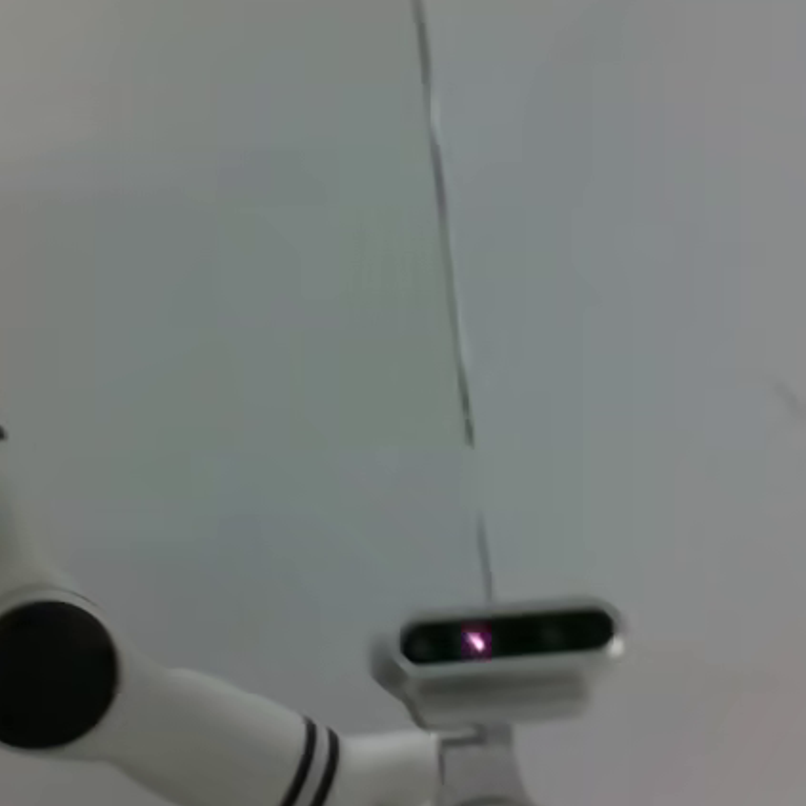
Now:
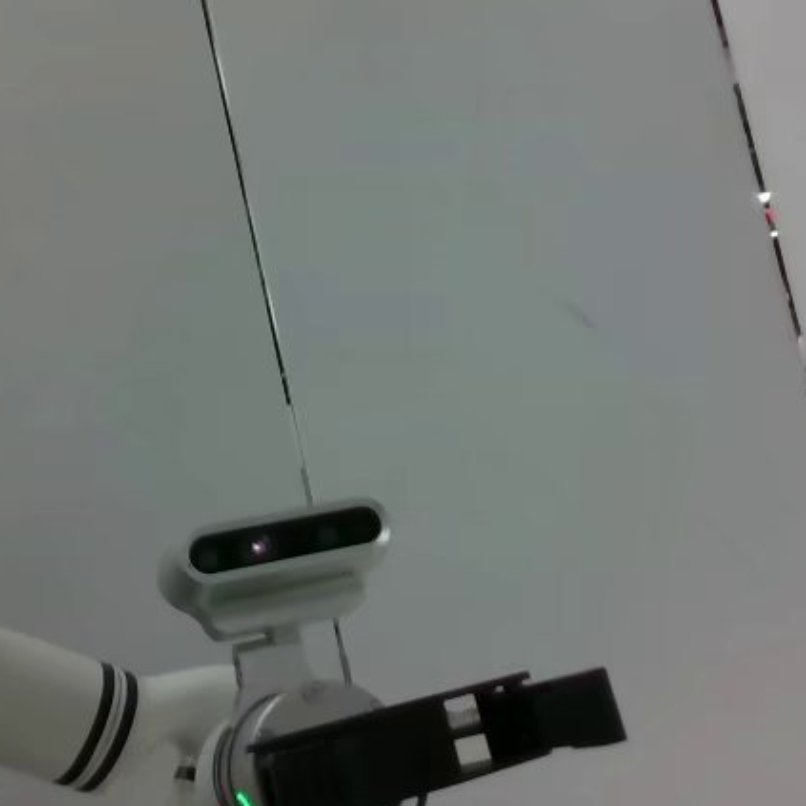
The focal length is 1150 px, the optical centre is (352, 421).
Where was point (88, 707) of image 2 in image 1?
[288, 767]
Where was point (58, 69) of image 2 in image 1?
[285, 107]
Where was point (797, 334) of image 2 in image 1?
out of view
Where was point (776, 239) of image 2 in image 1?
out of view
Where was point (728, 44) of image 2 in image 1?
out of view
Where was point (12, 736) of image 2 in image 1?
[210, 787]
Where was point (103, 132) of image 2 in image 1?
[325, 169]
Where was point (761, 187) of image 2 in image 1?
out of view
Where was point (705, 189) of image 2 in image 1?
out of view
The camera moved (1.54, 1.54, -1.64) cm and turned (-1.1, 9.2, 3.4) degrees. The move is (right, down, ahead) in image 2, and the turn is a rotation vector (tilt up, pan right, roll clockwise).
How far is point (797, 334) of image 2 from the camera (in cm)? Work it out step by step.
In image 1: out of view, so can't triangulate
Depth by eye ≈ 87.6 cm
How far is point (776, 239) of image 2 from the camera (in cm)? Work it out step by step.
In image 1: out of view, so can't triangulate
Depth by eye ≈ 88.4 cm
